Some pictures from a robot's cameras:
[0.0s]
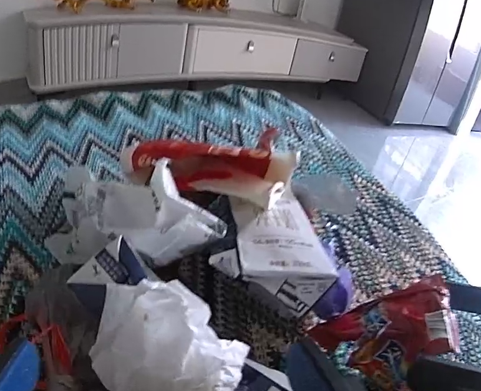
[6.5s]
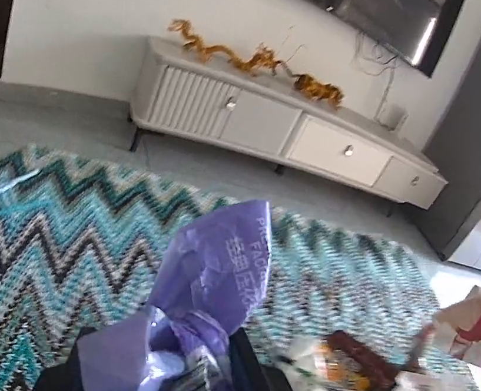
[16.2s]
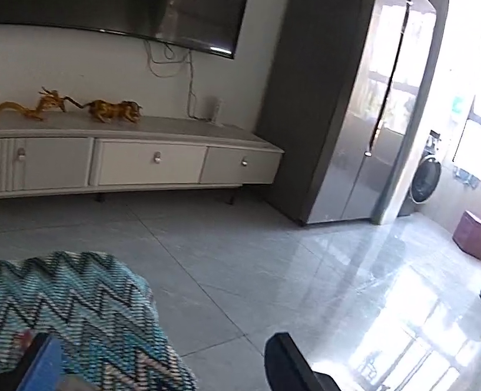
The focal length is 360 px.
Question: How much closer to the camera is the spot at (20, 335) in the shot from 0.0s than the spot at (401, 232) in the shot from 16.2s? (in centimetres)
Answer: 276.2

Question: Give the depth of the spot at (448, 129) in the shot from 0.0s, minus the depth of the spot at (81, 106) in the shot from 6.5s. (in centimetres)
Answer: 112.3

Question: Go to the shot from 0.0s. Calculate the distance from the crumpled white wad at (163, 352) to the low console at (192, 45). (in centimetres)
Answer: 153.1

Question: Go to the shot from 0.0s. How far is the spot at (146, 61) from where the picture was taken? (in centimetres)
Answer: 139.0

